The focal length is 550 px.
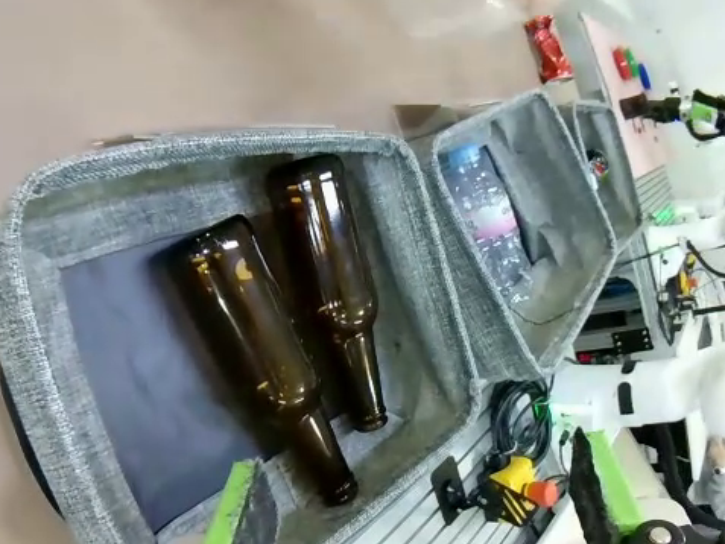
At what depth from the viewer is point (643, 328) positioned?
1.836 m

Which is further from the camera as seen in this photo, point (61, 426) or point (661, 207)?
point (661, 207)

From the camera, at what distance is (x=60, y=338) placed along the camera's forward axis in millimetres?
256

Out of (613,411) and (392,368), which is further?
(613,411)

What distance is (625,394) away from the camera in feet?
2.760

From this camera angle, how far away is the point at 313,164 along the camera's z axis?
351 millimetres

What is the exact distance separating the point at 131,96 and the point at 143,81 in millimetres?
16

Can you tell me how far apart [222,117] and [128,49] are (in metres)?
0.084

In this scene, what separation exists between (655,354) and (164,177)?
1970mm

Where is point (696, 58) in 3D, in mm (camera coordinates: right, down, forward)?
(2023, -1361, 2791)

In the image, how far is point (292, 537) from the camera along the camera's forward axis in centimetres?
30.1

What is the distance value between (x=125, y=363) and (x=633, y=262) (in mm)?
1835

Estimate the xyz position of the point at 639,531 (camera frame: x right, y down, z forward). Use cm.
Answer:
(5.4, 5.0, 8.9)

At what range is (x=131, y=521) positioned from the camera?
0.257m

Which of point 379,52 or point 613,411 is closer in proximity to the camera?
point 379,52

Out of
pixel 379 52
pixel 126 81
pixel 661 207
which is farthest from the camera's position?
pixel 661 207

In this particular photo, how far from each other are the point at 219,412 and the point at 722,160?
309.0 cm

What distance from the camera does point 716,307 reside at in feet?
7.267

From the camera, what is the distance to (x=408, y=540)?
2.065 feet

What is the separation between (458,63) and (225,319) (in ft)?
1.589

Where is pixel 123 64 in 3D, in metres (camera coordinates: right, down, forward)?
(-0.154, -0.135, 0.317)

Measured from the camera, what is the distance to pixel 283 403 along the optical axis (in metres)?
0.322

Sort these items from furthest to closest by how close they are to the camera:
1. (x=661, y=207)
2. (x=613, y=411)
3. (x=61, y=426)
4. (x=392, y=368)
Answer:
1. (x=661, y=207)
2. (x=613, y=411)
3. (x=392, y=368)
4. (x=61, y=426)
